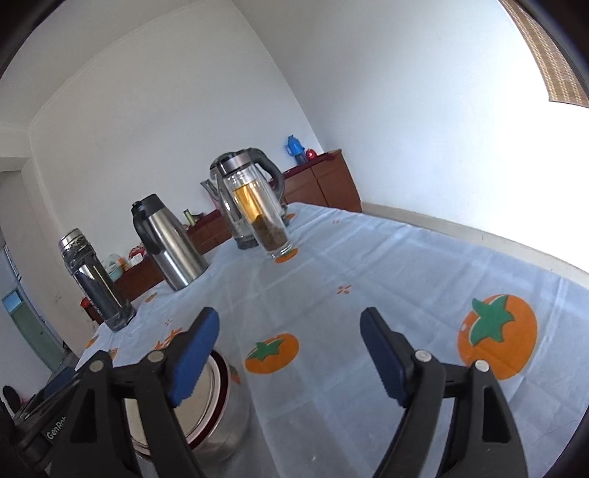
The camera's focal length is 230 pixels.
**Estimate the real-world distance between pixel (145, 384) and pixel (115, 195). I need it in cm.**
292.7 cm.

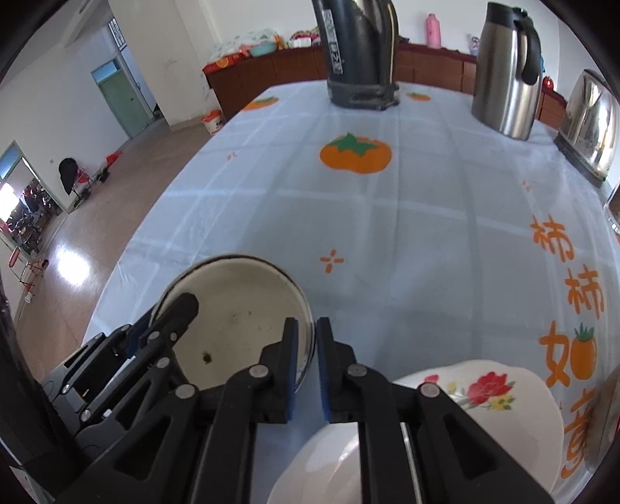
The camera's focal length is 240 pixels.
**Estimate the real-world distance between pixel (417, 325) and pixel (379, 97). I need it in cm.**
35.6 cm.

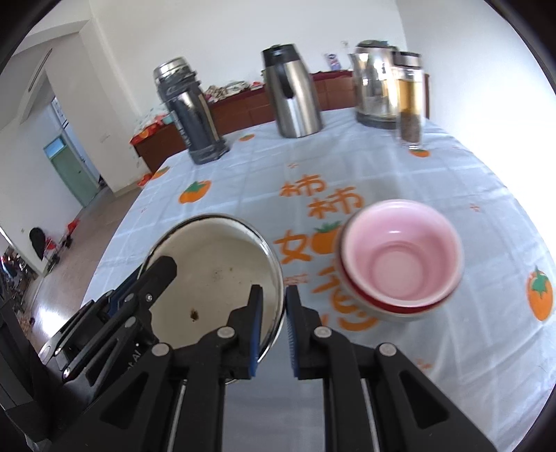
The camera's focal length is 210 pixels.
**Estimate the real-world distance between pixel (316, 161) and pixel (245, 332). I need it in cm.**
39.5 cm.

